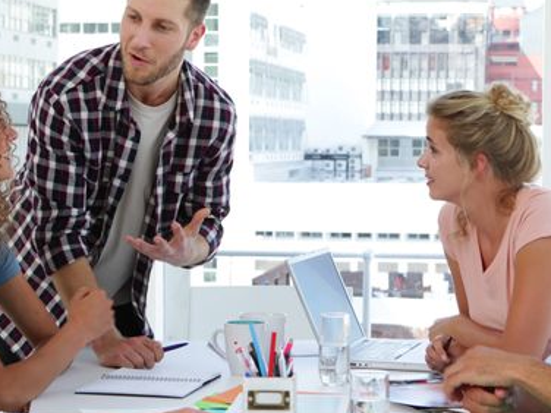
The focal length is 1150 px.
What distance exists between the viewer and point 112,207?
294cm

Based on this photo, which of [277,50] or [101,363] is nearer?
[101,363]

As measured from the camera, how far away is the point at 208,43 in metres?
4.77

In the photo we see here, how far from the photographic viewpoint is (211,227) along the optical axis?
3.02 metres

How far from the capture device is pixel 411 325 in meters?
4.84

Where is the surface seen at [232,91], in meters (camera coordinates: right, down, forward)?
(-0.18, -0.48, 4.80)

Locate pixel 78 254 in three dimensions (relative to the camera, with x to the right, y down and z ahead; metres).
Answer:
(-0.47, 0.11, 2.74)

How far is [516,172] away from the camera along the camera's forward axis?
2.78 metres

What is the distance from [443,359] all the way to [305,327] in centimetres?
90

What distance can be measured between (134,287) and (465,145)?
0.94 metres

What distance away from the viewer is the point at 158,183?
115 inches

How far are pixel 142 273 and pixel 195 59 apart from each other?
6.22 ft

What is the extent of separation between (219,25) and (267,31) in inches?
8.0

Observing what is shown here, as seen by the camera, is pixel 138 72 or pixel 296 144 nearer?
pixel 138 72

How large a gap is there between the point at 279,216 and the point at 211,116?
6.07 ft

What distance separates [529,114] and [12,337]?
1.34 meters

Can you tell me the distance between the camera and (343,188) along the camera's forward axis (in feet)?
15.5

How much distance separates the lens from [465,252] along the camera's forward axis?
2817 mm

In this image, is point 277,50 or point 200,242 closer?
point 200,242

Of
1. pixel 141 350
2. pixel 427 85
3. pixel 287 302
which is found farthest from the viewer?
pixel 427 85

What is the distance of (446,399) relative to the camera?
2203 mm

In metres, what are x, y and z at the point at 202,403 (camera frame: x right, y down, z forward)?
(-0.13, 0.37, 2.14)

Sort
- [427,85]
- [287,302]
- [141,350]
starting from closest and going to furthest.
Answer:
[141,350], [287,302], [427,85]
